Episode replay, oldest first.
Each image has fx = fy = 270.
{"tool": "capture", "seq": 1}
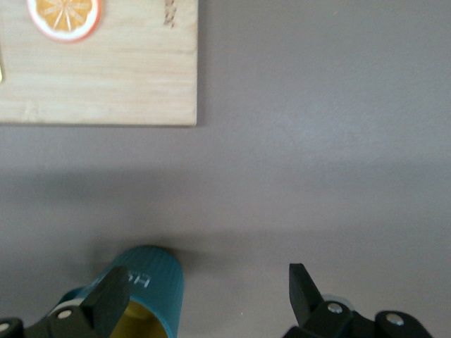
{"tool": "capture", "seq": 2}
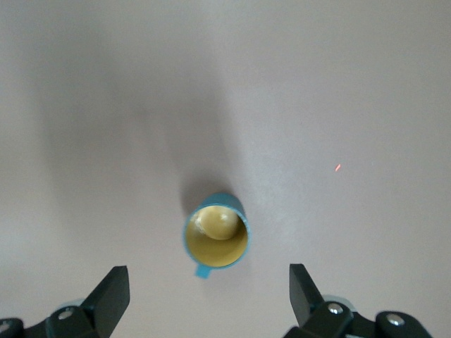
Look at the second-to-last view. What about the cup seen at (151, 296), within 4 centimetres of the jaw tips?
no

